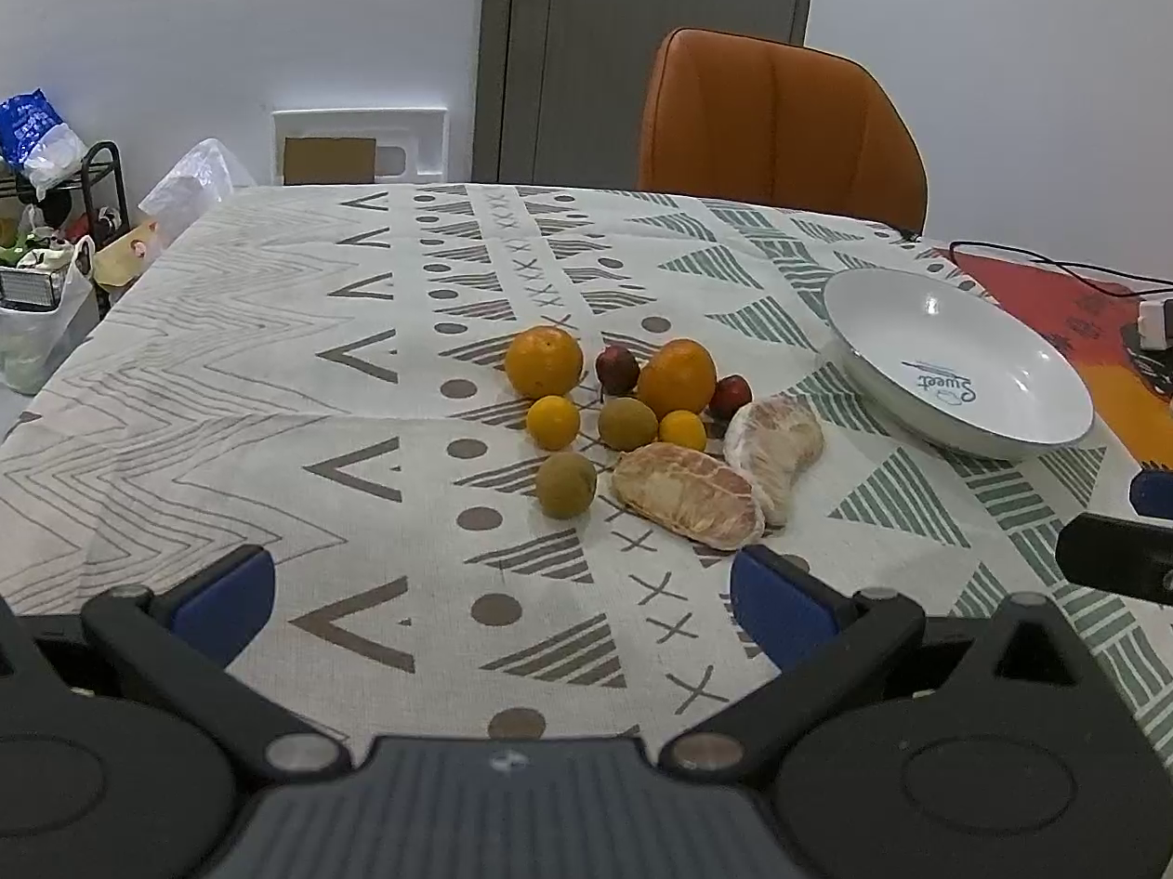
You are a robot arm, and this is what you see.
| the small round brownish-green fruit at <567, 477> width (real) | 2.5 centimeters |
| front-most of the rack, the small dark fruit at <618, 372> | the small dark fruit |
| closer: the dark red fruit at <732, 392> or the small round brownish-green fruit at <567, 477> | the small round brownish-green fruit |
